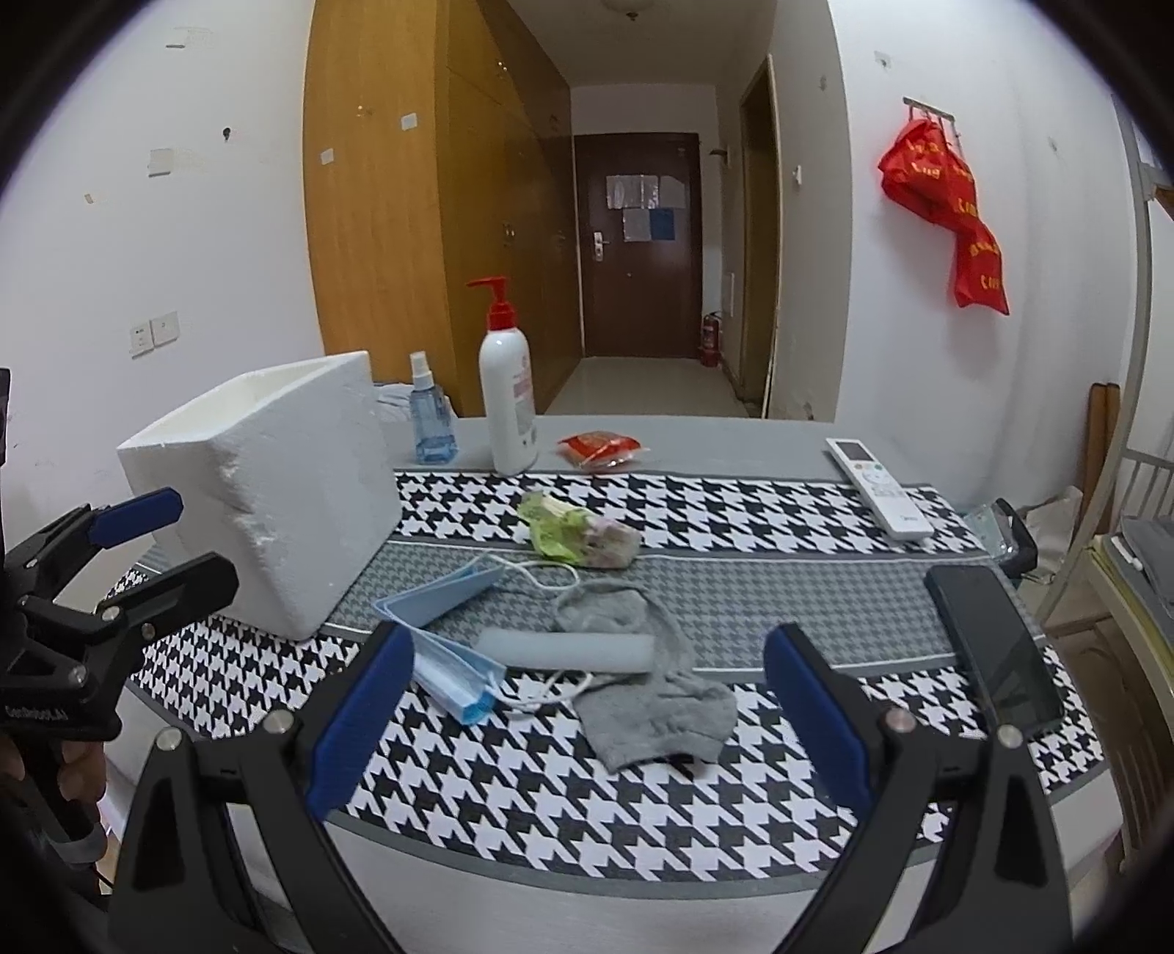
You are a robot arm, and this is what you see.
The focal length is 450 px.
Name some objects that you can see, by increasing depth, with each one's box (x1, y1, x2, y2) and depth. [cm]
- gray sock: [555, 580, 737, 772]; 20.4 cm
- blue face mask: [374, 557, 590, 726]; 22.0 cm
- white styrofoam box: [118, 352, 402, 640]; 24.1 cm
- white remote control: [827, 438, 934, 541]; 33.6 cm
- white pump bottle: [469, 277, 538, 476]; 40.9 cm
- red snack packet: [559, 432, 645, 470]; 44.5 cm
- blue spray bottle: [409, 352, 457, 465]; 47.0 cm
- red fire extinguisher: [700, 313, 721, 368]; 345.8 cm

